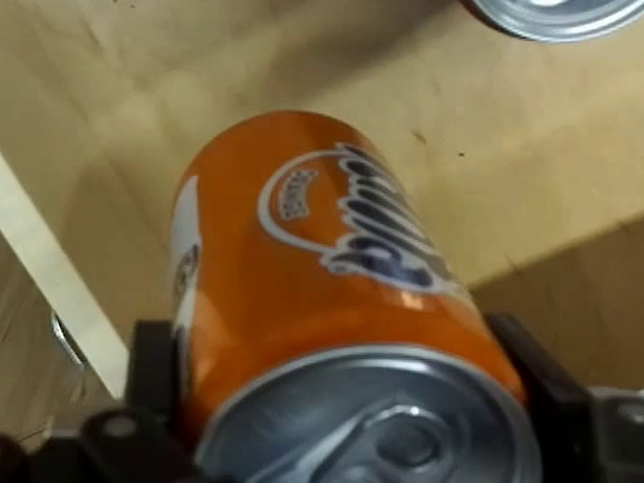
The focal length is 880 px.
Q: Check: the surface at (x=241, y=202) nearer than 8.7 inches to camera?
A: Yes
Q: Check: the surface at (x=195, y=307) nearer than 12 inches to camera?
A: Yes
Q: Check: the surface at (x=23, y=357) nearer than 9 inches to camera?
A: No
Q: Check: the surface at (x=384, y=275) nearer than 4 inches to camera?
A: No
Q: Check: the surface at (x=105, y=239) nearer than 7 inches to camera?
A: No
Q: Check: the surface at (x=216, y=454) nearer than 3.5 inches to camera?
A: No
